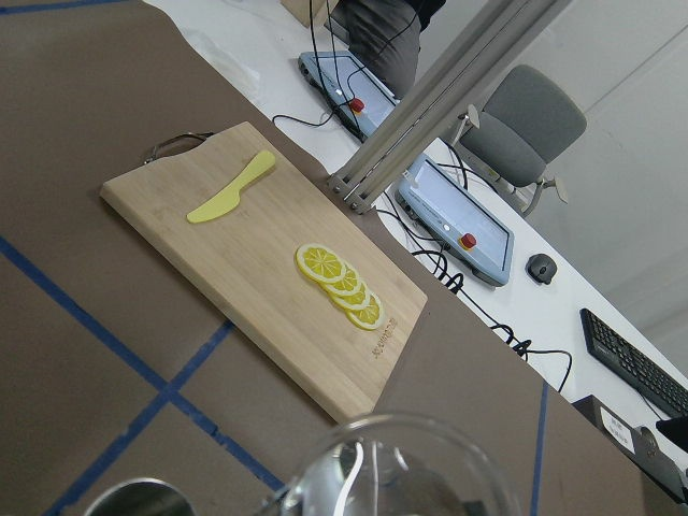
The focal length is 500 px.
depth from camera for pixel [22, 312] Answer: Approximately 0.362 m.
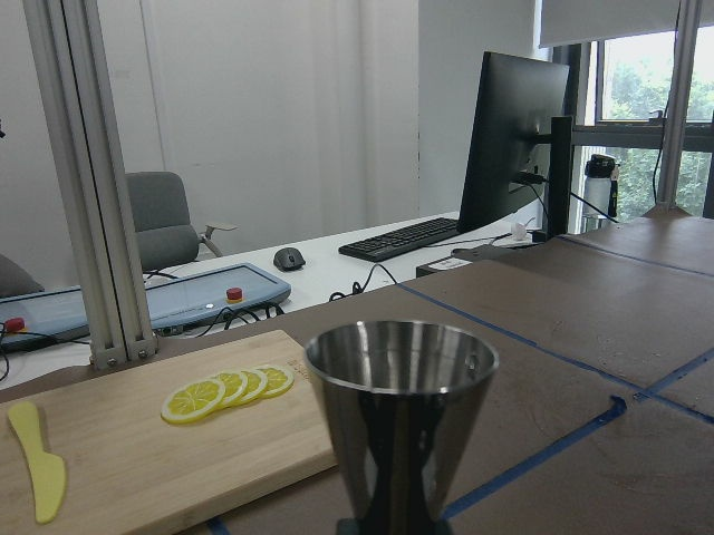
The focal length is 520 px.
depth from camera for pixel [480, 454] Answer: Approximately 0.424 m.
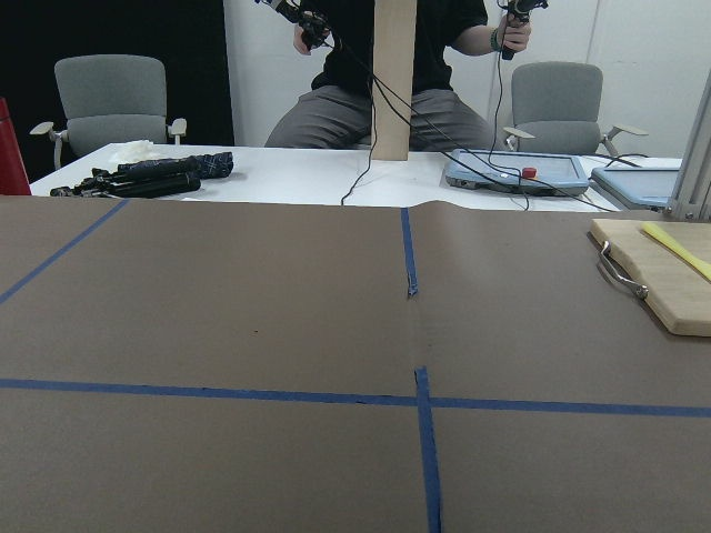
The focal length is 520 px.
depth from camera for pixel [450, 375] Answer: Approximately 0.412 m.
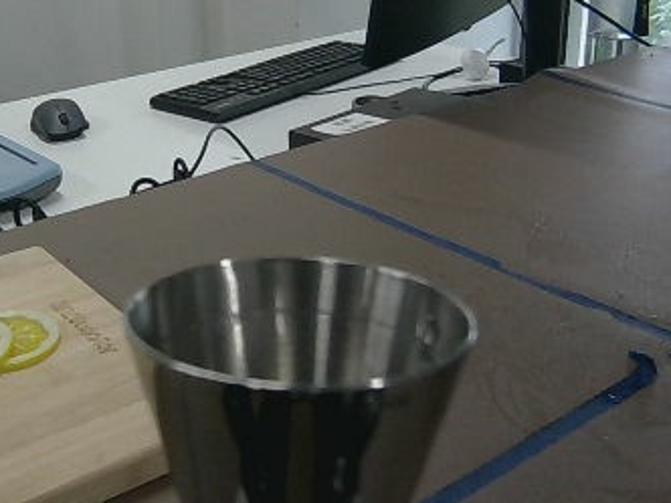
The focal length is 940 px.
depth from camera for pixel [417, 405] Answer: Approximately 0.173 m.
